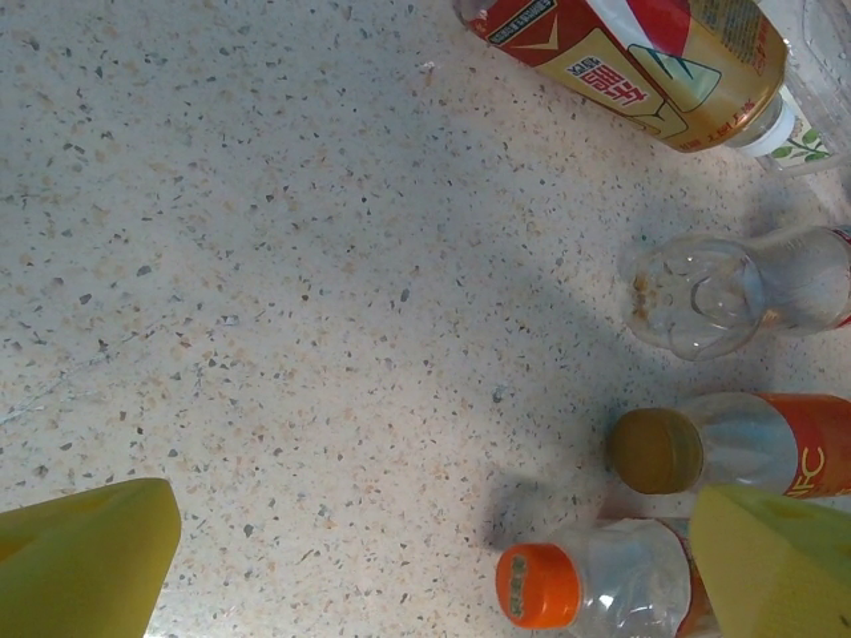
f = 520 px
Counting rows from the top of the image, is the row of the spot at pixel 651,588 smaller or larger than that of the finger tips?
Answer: Larger.
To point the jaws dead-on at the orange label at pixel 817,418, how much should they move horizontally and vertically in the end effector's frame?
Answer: 19.9 centimeters right, then 9.4 centimeters down.
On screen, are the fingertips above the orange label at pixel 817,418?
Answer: No.
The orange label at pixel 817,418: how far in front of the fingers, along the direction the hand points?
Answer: 14.9 centimeters.
